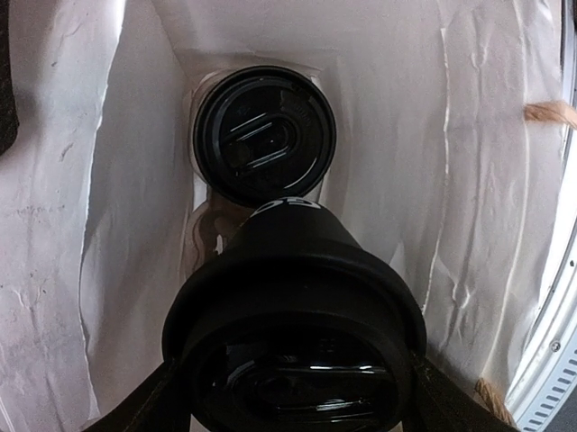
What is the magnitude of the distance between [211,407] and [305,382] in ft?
0.10

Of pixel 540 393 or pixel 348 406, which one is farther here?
pixel 540 393

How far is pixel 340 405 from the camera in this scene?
0.08m

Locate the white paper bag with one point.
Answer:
[451, 135]

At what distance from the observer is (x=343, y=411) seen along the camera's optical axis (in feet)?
0.27

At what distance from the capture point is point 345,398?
8.1 cm

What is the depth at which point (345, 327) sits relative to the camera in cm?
7.2

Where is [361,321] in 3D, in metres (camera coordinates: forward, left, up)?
(0.072, -0.017, -0.025)

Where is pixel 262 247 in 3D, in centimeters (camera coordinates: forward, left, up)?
(8.6, 0.7, -0.8)

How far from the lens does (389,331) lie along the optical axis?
0.248ft

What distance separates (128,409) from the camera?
6.1cm

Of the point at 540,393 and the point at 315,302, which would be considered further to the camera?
the point at 540,393

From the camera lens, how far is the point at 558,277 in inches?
8.22

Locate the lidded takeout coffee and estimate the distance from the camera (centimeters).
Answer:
(293, 271), 8.3 centimeters

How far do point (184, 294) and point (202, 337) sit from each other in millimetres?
17

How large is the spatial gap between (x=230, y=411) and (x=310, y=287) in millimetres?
45

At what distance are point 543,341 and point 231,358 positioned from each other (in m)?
0.30

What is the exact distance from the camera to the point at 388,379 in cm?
7.6
